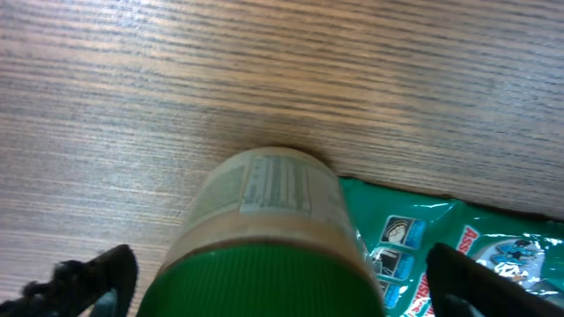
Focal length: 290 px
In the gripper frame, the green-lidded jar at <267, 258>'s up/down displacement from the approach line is 22 millimeters up.
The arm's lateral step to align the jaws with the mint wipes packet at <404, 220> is 58 millimeters right.
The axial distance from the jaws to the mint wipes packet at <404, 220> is 38 millimeters.
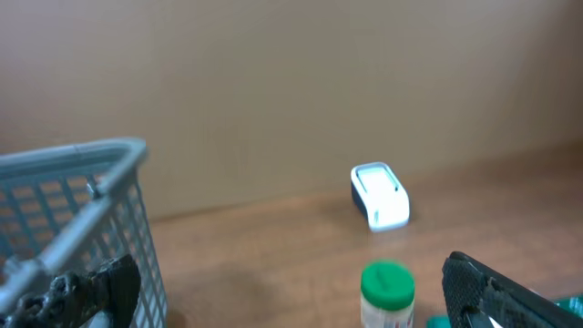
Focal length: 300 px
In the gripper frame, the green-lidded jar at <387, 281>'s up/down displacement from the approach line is 222 millimeters down.
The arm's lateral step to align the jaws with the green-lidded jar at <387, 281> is 119 millimeters right.
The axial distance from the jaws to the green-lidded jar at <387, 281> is 196 millimeters.
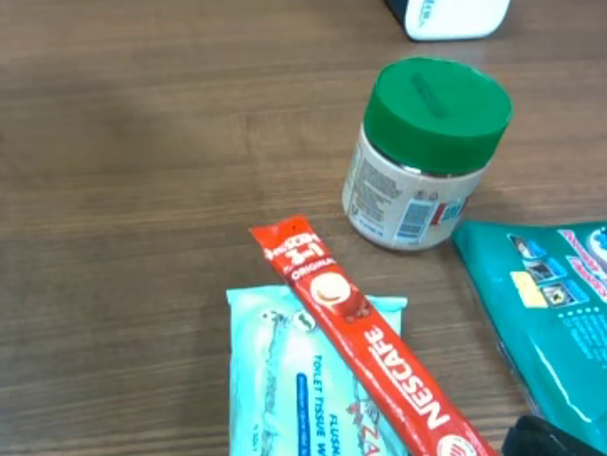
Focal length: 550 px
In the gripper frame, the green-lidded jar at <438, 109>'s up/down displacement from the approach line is 22 millimeters up.
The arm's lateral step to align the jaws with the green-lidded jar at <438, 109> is 99 millimeters right.
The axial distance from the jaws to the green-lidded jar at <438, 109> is 187 millimeters.
